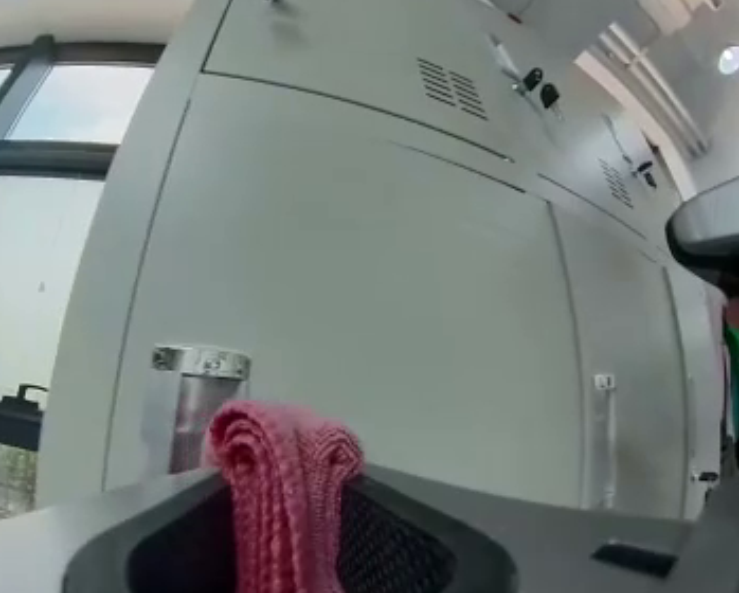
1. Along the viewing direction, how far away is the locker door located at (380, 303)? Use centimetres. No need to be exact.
It's about 17 cm away.
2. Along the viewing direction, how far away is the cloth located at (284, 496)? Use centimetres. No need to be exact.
It's about 7 cm away.
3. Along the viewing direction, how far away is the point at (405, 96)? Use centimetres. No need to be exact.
It's about 24 cm away.
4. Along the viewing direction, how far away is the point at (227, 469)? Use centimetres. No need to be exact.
It's about 8 cm away.
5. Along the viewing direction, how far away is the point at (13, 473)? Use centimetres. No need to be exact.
It's about 44 cm away.
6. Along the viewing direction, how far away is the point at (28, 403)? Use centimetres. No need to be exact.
It's about 48 cm away.
